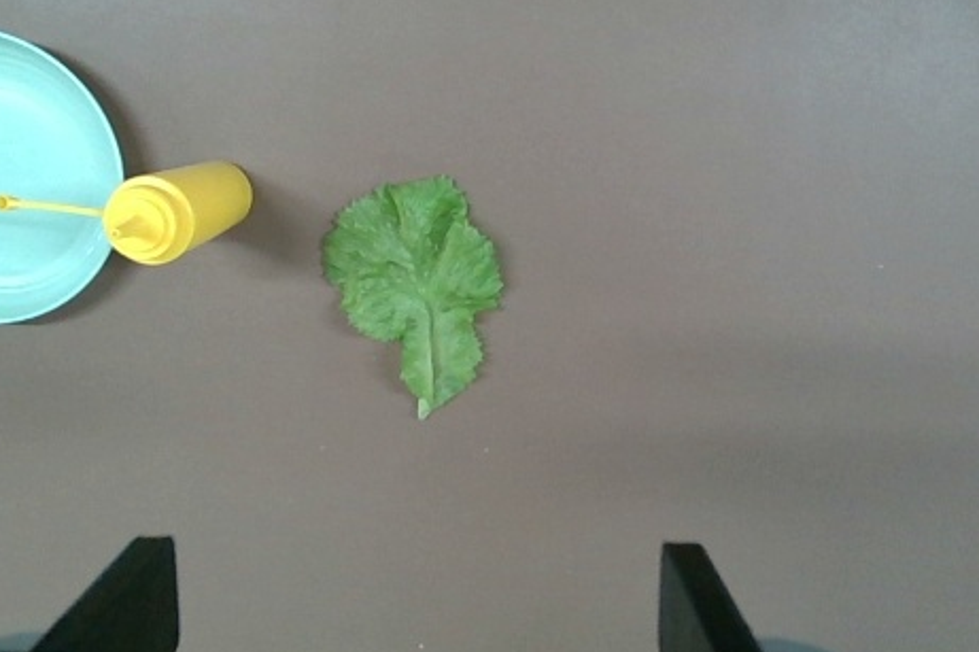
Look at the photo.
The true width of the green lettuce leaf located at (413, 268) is 11.2 centimeters.
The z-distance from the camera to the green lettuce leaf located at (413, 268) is 57.3 centimeters.
